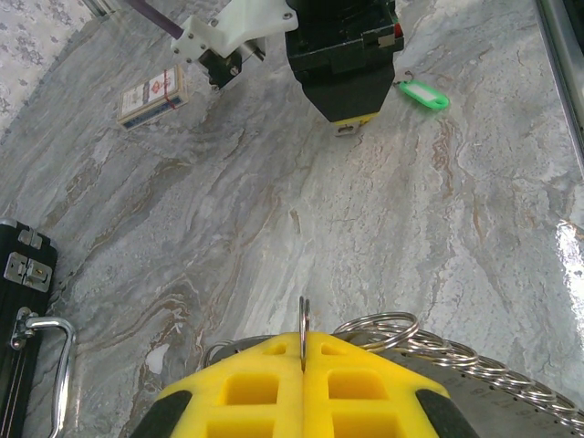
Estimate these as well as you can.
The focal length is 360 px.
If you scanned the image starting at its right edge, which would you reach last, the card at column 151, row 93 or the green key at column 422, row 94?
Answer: The card.
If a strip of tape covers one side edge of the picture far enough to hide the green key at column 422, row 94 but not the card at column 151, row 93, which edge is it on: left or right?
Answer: Right.
